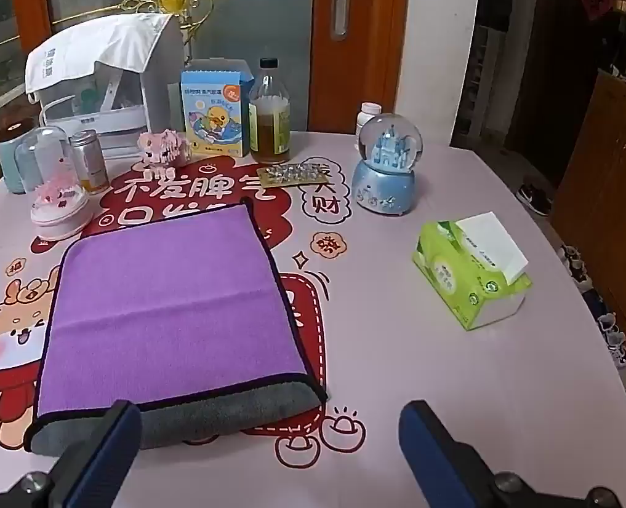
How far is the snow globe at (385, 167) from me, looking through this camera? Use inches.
Somewhere near 21.8 in.
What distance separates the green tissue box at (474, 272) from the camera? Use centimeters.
Depth: 40.6 cm.
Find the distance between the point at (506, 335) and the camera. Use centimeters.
Roughly 42.2 cm from the viewpoint.
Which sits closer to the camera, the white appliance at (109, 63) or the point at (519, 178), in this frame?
The white appliance at (109, 63) is closer to the camera.
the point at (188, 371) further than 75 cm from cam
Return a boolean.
False
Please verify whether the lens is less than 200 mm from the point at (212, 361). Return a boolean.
False
